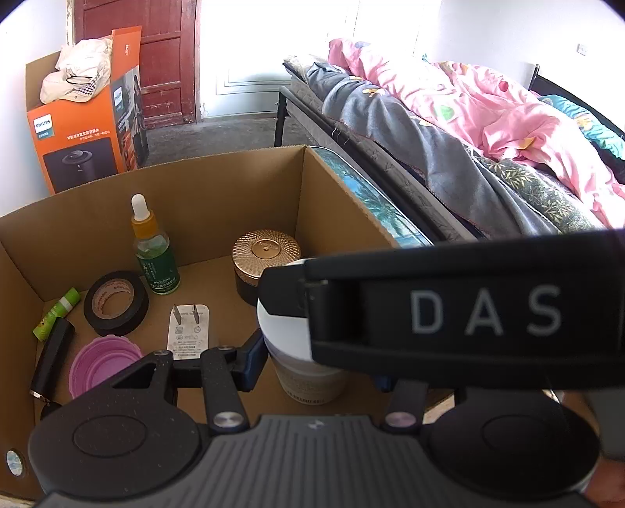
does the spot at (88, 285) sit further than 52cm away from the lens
No.
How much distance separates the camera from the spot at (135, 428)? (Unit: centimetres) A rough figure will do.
5cm.
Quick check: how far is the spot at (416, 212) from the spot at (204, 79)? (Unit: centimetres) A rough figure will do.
164cm.
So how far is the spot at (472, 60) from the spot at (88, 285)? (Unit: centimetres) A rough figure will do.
288cm.
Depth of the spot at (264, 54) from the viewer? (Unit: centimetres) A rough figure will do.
145cm.
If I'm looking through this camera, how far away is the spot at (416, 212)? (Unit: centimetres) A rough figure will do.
56cm.
